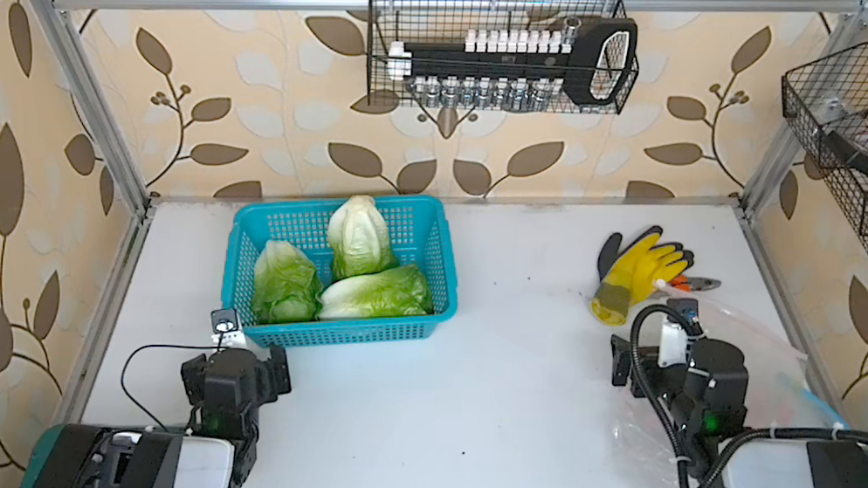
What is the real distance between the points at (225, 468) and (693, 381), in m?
0.53
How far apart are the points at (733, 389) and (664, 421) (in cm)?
8.0
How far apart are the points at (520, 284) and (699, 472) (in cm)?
46.5
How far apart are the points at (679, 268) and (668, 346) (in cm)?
30.2
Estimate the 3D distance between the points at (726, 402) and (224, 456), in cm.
55.4
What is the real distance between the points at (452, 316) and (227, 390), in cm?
36.1
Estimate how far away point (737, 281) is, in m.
1.09
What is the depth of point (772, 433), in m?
0.63
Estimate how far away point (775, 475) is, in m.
0.59
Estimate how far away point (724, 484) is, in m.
0.68
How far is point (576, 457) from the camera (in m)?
0.91
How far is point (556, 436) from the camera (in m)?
0.91
